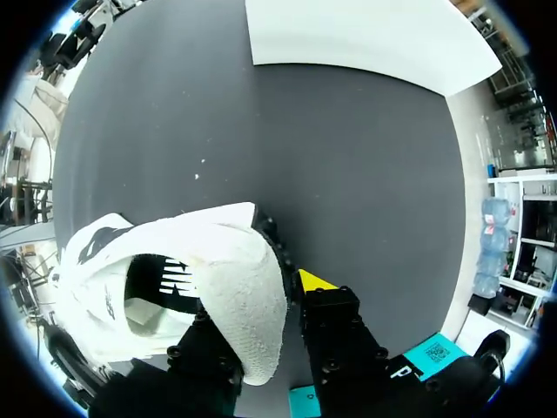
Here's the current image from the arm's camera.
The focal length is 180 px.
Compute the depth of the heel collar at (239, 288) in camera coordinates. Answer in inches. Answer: 2.7 inches
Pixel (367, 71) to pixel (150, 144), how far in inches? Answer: 10.1 inches
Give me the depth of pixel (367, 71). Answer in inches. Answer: 6.3 inches
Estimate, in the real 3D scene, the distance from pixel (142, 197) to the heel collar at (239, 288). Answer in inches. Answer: 5.9 inches
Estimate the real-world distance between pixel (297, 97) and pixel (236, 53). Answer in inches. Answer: 3.6 inches
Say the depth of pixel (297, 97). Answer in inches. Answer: 6.1 inches
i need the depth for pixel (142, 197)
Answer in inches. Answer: 5.8 inches
